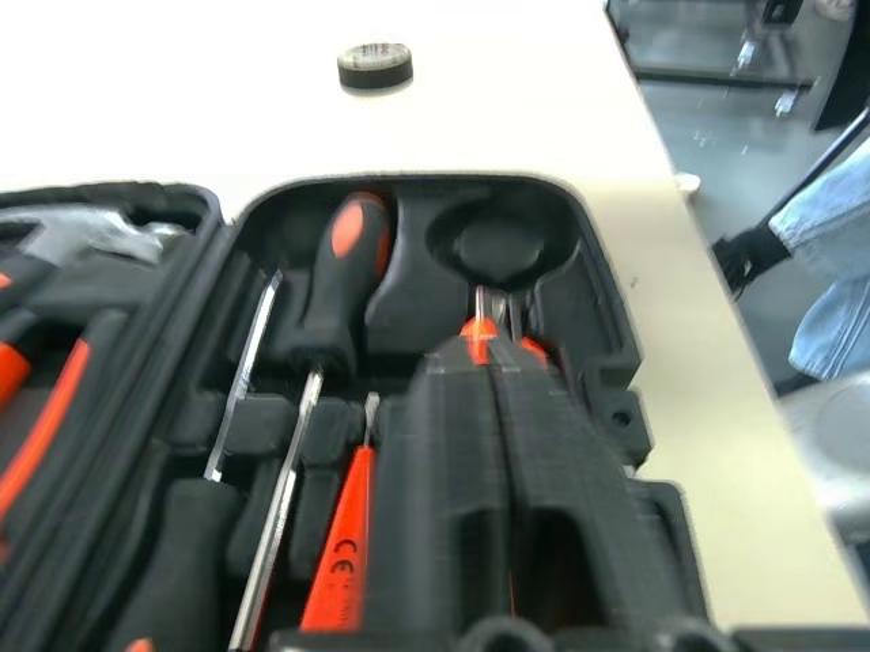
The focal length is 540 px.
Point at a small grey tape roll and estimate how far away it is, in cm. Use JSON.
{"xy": [374, 65], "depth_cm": 35.6}
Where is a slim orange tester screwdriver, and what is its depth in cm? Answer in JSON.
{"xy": [341, 542], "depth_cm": 13.0}
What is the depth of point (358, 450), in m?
0.149
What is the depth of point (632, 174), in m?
0.273
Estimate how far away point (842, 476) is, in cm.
31.2
